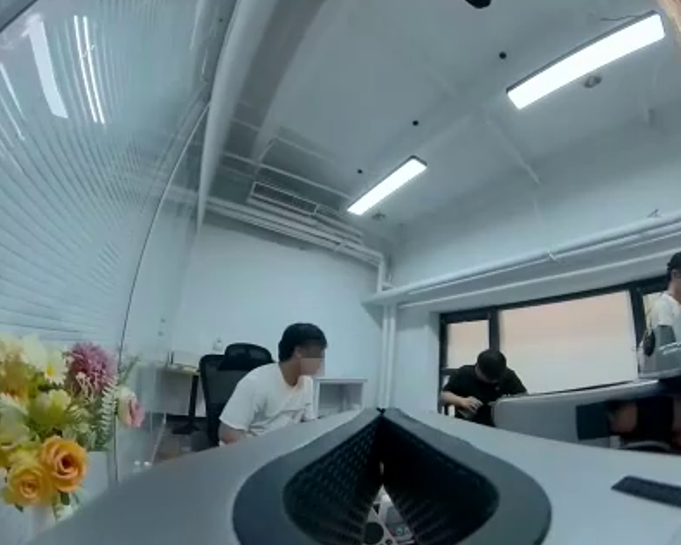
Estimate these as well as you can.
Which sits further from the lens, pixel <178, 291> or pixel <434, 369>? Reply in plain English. I'd go with pixel <434, 369>.
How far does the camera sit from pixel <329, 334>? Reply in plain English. About 3.94 m.
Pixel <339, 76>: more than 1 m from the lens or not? Yes.
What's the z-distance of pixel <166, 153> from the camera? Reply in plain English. That's 1.05 m.
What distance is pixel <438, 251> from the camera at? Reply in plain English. I'd say 3.56 m.
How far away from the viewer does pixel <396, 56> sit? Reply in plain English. Pixel <396, 56> sits about 1.82 m away.
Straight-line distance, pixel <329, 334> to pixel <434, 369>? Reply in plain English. They're about 1.69 m apart.
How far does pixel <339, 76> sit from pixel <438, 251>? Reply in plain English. Around 2.53 m, point to point.
